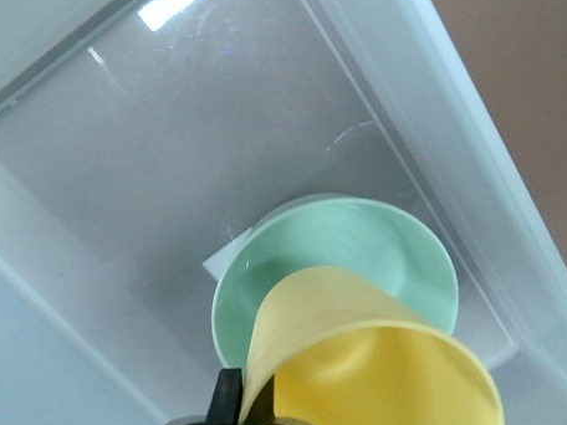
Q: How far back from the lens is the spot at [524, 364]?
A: about 30.7 cm
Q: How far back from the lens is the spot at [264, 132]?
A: about 24.7 cm
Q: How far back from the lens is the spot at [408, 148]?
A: about 25.6 cm
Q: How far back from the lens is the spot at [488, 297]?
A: about 29.7 cm
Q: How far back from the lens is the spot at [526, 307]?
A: about 29.9 cm
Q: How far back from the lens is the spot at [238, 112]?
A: about 24.3 cm
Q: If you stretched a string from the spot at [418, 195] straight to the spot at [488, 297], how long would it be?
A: about 8.6 cm
